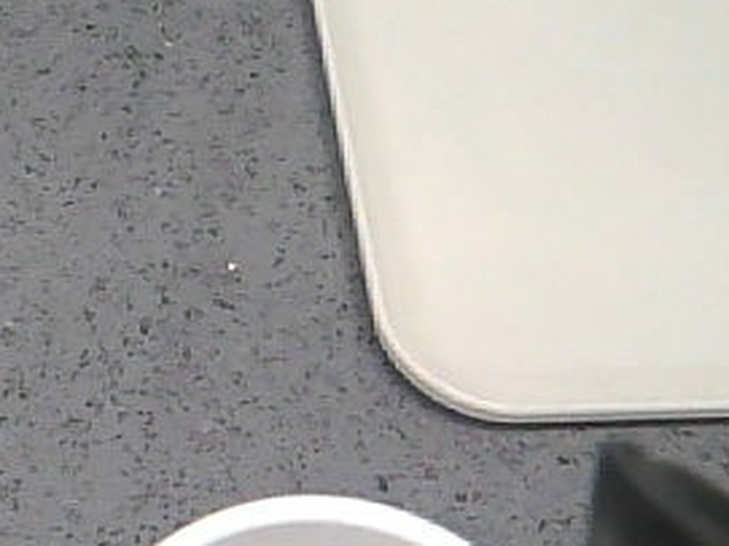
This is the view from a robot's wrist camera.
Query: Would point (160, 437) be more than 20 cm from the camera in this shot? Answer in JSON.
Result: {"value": true}
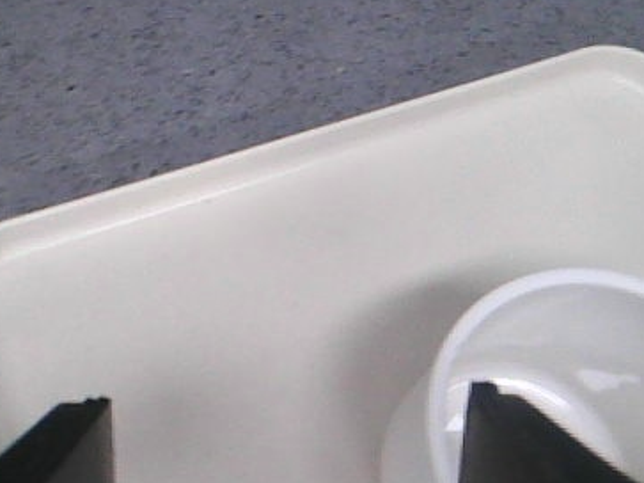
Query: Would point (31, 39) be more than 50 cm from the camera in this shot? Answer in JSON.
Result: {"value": false}
